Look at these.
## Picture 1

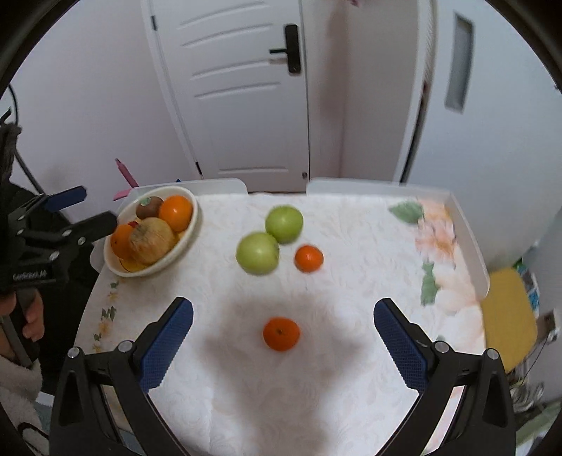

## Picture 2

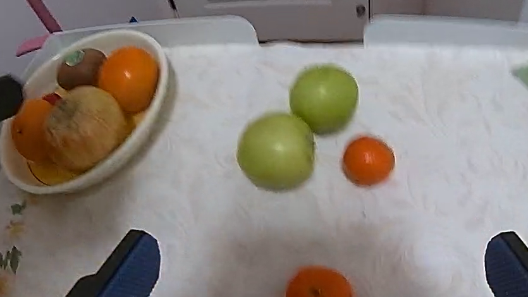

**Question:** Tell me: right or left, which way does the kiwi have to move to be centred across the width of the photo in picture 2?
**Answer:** right

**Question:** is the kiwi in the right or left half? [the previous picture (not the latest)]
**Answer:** left

